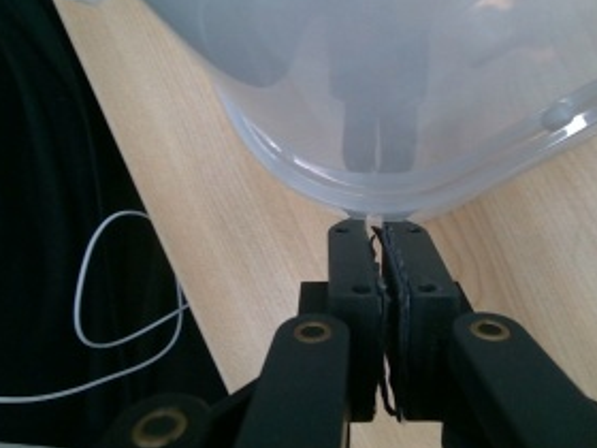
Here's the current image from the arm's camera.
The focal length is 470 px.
1. What's the z-distance of point <122, 205> from the camera?
A. 8.2cm
B. 15.0cm
C. 27.4cm
D. 4.5cm
C.
2. Quick check: how far is point <47, 133> from point <280, 257>?
A. 15.4cm
B. 10.1cm
C. 23.3cm
A.
3. Is the gap between the camera and point <280, 257> smaller than 40cm?
A. Yes
B. No
A.
4. Distance from camera to point <47, 133>: does it exceed 60cm?
A. Yes
B. No
B.
5. Do you think point <65, 116> or point <26, 323> is closer to the camera?
A. point <65, 116>
B. point <26, 323>
B.
6. What is the direct line distance between point <65, 116> and point <227, 120>?
A. 26.9cm
B. 17.3cm
C. 41.8cm
D. 11.1cm
D.
